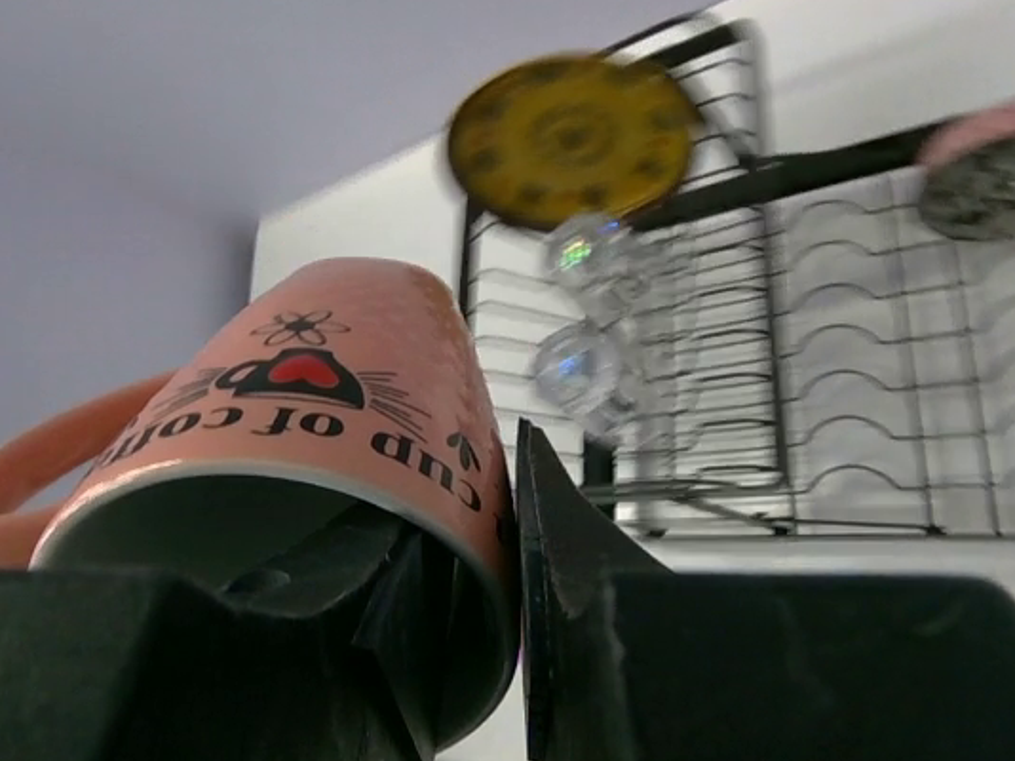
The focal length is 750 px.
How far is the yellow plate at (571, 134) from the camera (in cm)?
42.8
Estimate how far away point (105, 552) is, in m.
0.11
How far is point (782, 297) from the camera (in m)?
0.60
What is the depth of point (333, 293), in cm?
14.1
